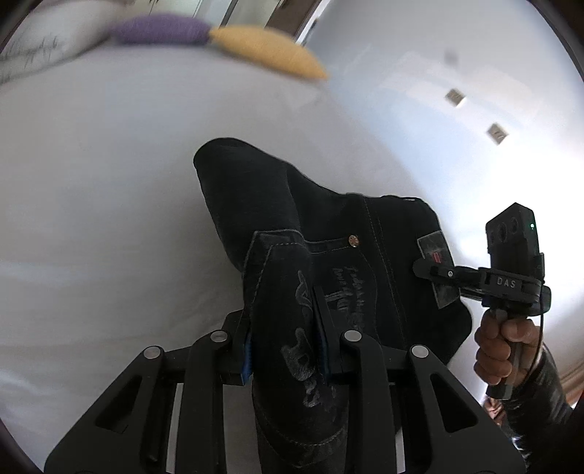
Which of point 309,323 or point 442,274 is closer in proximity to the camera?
point 309,323

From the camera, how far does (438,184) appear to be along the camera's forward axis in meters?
1.178

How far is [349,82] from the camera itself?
70.81 inches

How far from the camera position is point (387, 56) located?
1371 mm

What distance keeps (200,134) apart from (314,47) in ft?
10.270

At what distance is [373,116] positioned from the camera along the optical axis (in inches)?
62.83

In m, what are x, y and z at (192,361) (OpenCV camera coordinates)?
(-0.033, 0.043, 0.064)

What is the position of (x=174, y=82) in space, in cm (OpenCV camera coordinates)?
(-20.4, -27.7, 29.2)

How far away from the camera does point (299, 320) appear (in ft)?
0.318

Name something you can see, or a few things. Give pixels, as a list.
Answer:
- white bed sheet [109, 182]
- yellow cushion [266, 50]
- purple cushion [160, 28]
- black pants [328, 233]

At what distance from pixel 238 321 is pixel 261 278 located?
0.96 inches

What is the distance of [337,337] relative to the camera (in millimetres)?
85

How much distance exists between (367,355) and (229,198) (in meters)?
0.112

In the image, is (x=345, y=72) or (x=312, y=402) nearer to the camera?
(x=312, y=402)

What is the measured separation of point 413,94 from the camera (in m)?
1.229

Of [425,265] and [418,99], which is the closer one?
[425,265]

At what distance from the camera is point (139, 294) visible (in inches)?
5.01

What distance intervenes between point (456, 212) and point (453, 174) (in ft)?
0.778
